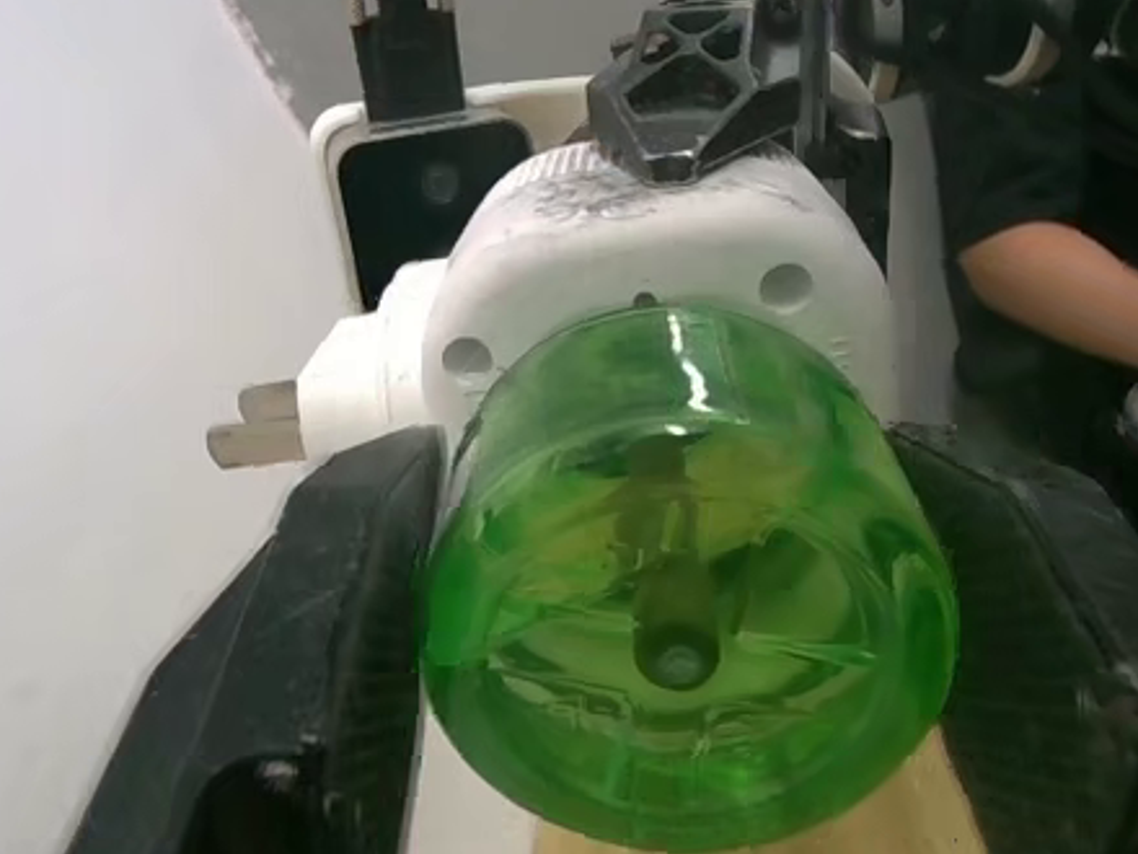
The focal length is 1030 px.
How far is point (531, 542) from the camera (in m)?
0.077
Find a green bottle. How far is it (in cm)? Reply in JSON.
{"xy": [691, 635], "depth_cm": 8.1}
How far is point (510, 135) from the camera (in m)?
0.204
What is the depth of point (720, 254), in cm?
10.5
